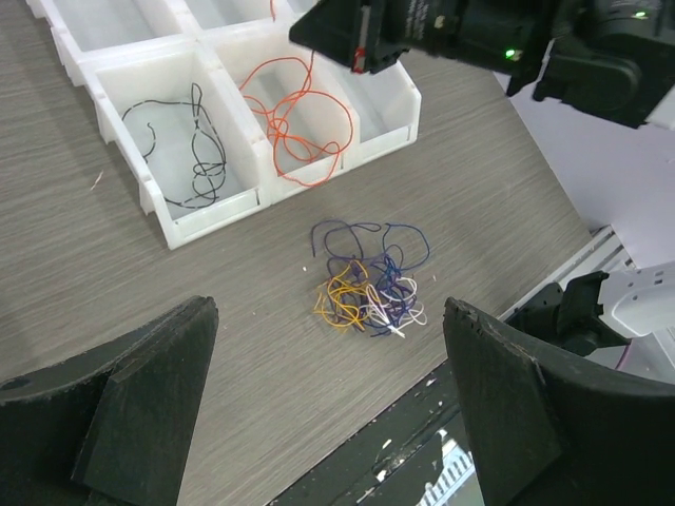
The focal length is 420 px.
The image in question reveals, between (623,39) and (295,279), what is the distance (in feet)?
1.190

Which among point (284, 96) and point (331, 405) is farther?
point (284, 96)

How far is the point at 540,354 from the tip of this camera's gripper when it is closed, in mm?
75

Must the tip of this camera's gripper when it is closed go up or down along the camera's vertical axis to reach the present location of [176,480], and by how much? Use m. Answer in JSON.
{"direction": "down", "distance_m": 0.044}

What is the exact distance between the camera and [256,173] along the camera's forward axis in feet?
1.436

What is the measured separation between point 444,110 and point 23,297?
0.611 metres

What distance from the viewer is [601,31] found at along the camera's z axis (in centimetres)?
24.2

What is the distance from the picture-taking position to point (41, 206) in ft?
1.316

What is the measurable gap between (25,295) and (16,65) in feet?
0.807

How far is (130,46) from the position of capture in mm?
399

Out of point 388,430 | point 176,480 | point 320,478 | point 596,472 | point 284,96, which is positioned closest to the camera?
point 596,472

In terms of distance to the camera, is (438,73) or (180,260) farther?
(438,73)

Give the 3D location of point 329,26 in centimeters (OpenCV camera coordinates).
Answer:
(-0.8, -19.2, 34.5)

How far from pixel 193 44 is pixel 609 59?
0.377 metres

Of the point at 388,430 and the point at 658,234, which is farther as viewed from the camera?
the point at 658,234

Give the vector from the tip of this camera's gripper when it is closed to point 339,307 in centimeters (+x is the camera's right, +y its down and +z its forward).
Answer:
(0.4, 4.4, 34.7)

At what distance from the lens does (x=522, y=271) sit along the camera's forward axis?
2.091ft

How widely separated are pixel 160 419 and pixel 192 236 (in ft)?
1.110

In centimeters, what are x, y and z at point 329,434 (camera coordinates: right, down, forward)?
(-1.0, 19.6, 45.1)

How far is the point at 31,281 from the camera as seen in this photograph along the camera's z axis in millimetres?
380

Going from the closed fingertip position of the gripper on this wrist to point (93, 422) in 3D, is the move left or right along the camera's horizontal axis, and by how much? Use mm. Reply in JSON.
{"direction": "left", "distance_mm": 41}

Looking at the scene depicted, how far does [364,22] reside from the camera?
0.306 m

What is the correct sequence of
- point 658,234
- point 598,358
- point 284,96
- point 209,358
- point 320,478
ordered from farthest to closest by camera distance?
1. point 658,234
2. point 598,358
3. point 284,96
4. point 320,478
5. point 209,358

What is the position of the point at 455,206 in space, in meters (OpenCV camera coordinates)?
(0.174, -0.074, 0.619)

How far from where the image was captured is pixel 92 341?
387 mm

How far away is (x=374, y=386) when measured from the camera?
48.7 centimetres

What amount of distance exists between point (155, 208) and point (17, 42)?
0.257 meters
